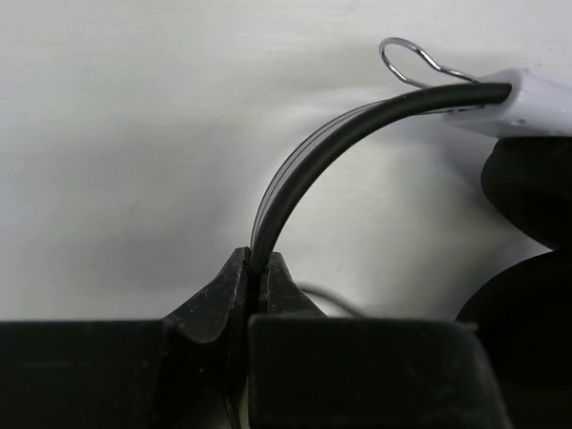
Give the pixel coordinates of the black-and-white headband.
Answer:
(301, 161)

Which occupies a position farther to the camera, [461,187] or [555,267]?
[461,187]

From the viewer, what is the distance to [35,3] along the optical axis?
0.579ft

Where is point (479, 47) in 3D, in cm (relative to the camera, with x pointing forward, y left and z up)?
(21.3, -10.9, 9.4)

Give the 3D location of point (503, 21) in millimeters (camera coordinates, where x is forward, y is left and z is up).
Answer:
(213, -123, 109)

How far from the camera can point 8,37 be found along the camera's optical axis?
0.577 ft

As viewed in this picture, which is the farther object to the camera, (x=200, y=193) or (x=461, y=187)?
(x=461, y=187)

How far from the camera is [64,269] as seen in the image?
0.627ft

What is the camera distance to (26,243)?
0.613 ft

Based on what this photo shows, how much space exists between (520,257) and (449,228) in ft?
0.17

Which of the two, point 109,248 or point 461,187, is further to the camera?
point 461,187

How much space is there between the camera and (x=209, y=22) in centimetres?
19.0

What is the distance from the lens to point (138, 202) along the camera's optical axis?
19.3 cm

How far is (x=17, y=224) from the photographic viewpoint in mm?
185

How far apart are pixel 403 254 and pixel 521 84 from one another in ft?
0.38

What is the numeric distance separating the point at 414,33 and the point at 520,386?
0.19 metres

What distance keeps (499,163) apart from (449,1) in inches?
4.14

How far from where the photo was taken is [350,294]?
216 millimetres
